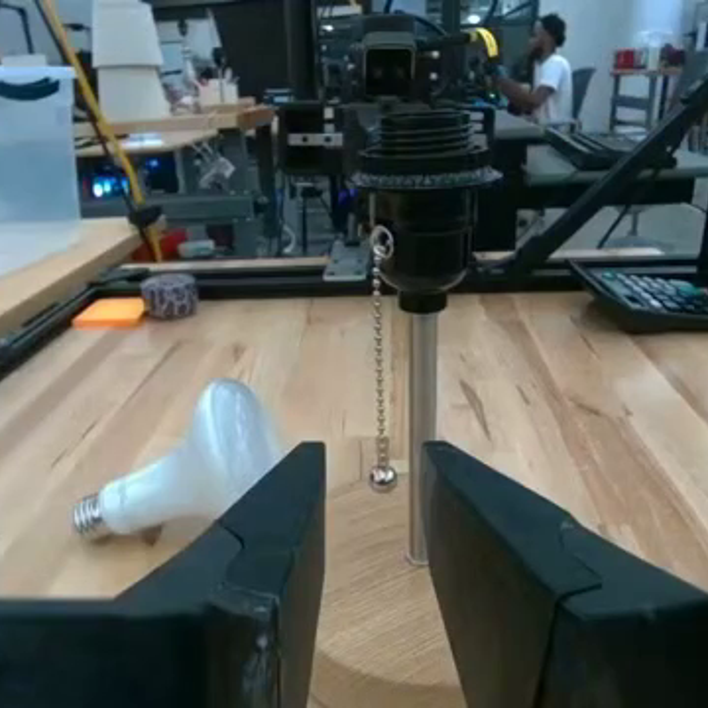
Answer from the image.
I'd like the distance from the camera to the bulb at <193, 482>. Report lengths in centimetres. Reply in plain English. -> About 34.5 cm.
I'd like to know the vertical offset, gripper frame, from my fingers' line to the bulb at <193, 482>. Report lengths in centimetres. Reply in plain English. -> Go 12.5 cm down.
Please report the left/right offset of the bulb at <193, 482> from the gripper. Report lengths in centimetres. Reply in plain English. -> About 8.1 cm to the left, I think.
